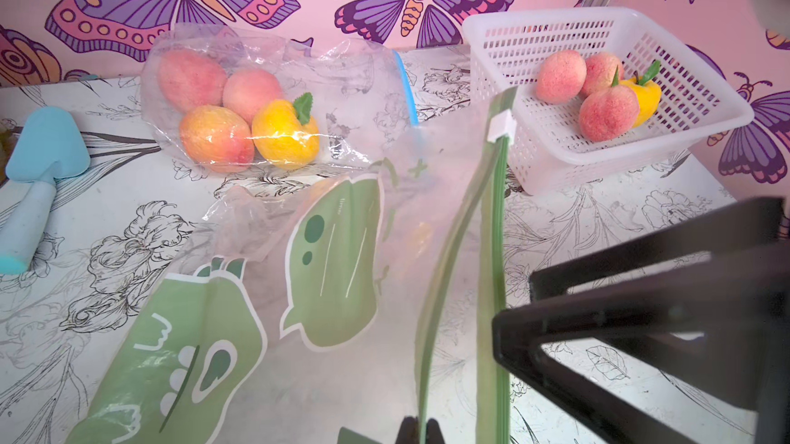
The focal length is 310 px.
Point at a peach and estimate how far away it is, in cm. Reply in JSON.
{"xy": [213, 131], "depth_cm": 31.6}
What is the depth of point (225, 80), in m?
0.36
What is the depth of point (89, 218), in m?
0.32
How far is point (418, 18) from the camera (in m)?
0.54
